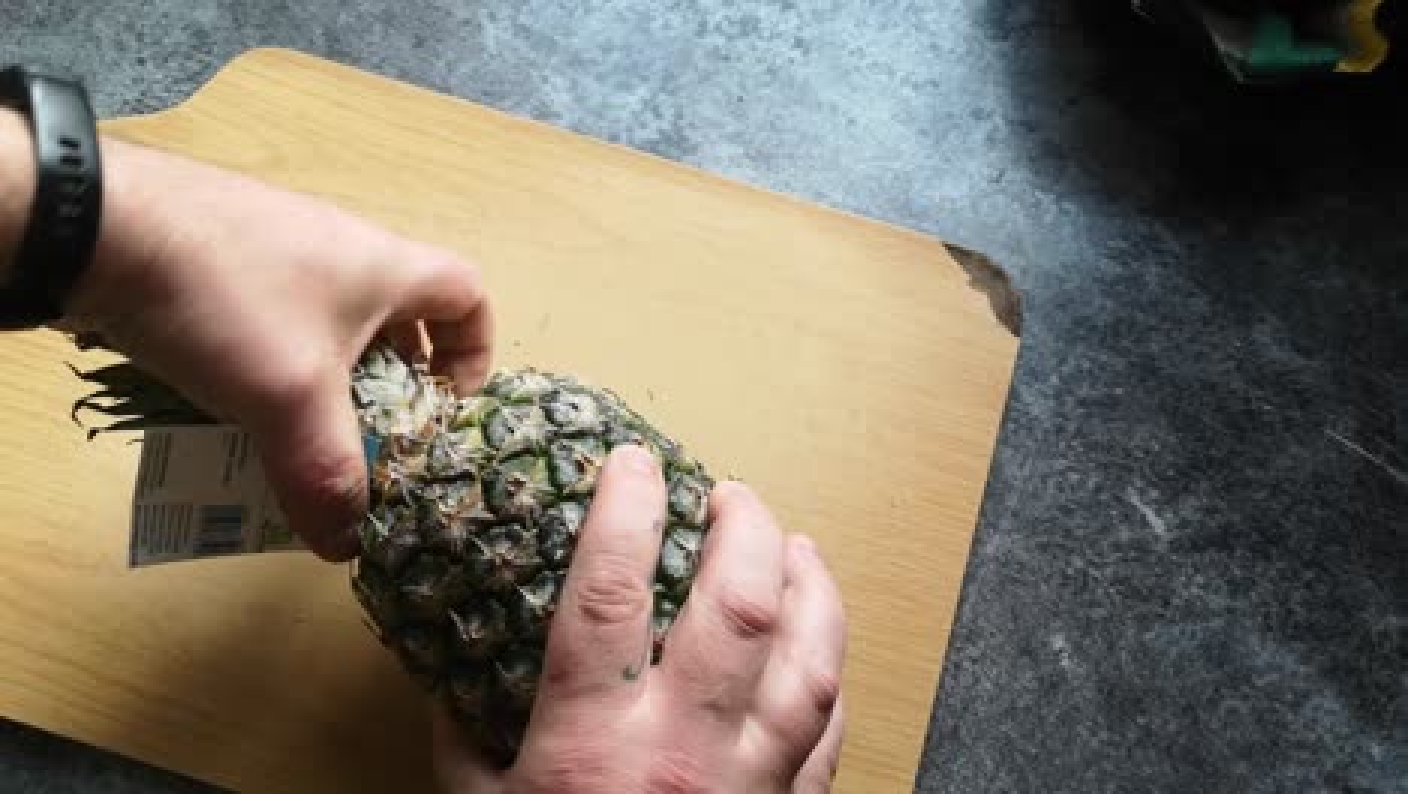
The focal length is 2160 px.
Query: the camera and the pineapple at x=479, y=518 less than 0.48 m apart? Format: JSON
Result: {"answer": false}
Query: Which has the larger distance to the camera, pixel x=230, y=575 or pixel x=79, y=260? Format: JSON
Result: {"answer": "pixel x=230, y=575"}
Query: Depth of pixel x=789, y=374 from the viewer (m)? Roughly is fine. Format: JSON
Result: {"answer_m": 0.90}
